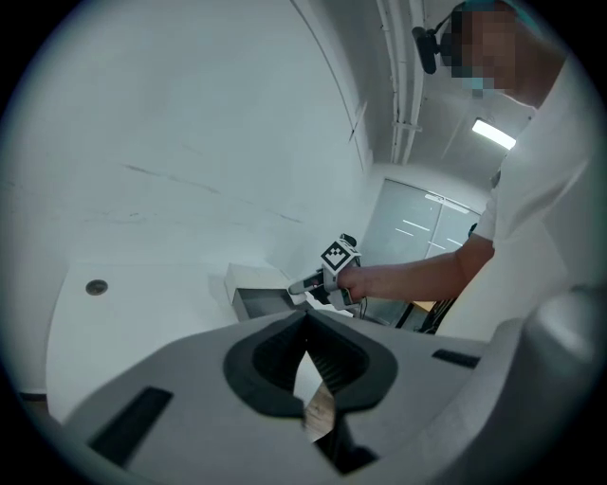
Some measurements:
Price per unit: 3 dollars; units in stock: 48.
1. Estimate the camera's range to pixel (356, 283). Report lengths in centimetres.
Roughly 30.2 centimeters.
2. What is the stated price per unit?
3 dollars
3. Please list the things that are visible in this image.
A gripper, a person, a hand-held device with a square marker, an open box, a white table, a ceiling light and glass panels are visible.
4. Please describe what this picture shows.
A fisheye view past a dark gripper shows a person in a white top using a hand-held device with a black-and-white marker near an open box on a white table.
